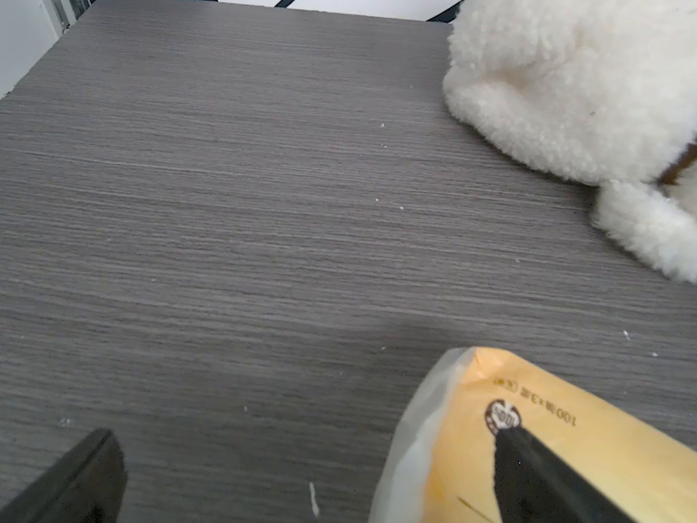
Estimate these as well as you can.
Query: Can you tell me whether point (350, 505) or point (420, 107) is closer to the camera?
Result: point (350, 505)
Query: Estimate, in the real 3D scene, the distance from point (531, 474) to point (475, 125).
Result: 21.5 centimetres
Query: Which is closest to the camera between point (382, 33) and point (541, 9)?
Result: point (541, 9)
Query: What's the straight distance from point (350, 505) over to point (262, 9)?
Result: 38.7 centimetres
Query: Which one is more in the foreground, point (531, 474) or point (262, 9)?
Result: point (531, 474)
